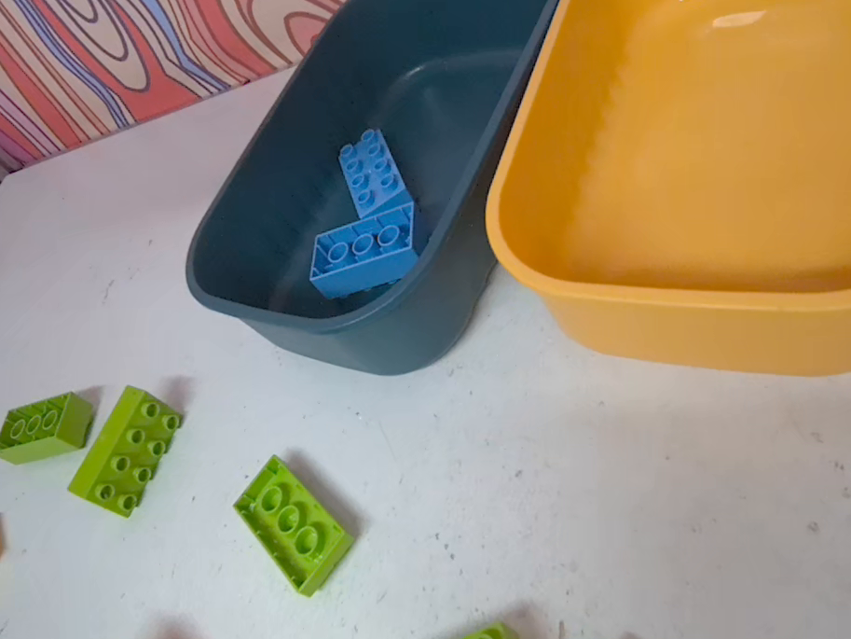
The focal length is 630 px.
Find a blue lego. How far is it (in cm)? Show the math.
Pixel: (363, 255)
Edges: (310, 273), (415, 237)
Size in pixels = √((415 - 310)² + (273 - 237)²) = 111 px
True size ≈ 6.5 cm
Depth = focal length × true size / size in pixels = 630 × 6.5 / 111 = 36.9 cm
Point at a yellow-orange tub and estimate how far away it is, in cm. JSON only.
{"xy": [761, 165], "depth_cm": 28.2}
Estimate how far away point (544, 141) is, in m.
0.284
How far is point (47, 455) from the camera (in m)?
0.419
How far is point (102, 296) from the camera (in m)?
0.503
